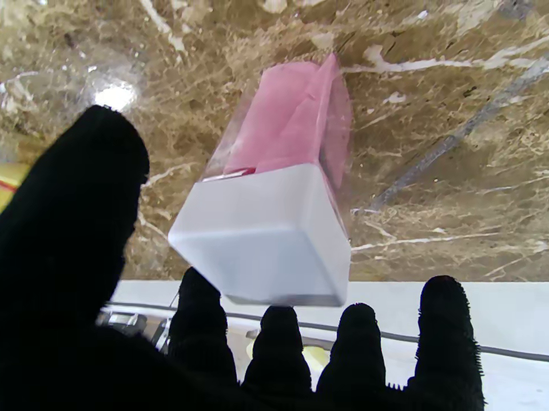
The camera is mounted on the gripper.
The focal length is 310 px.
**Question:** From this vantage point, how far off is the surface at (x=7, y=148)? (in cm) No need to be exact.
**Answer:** That's 32 centimetres.

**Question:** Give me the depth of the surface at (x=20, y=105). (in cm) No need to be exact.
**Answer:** I'd say 27 centimetres.

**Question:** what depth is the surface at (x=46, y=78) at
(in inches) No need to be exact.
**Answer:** Approximately 9 inches.

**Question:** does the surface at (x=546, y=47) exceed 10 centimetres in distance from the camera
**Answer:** Yes.

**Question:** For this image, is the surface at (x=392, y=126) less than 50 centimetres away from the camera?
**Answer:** Yes.

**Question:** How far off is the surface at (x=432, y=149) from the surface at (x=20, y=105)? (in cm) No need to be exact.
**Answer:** That's roughly 35 centimetres.

